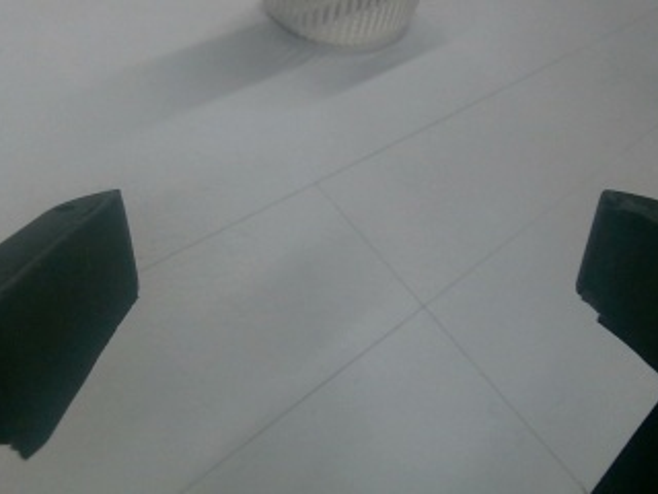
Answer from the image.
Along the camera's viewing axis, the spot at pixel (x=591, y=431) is 0.21 metres out.
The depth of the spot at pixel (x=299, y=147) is 0.27 metres.
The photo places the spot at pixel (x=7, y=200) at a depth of 0.22 metres.
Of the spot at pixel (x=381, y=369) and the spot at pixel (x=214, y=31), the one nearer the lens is the spot at pixel (x=381, y=369).
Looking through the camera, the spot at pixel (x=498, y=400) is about 0.21 metres away.
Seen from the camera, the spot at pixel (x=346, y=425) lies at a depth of 0.19 metres.
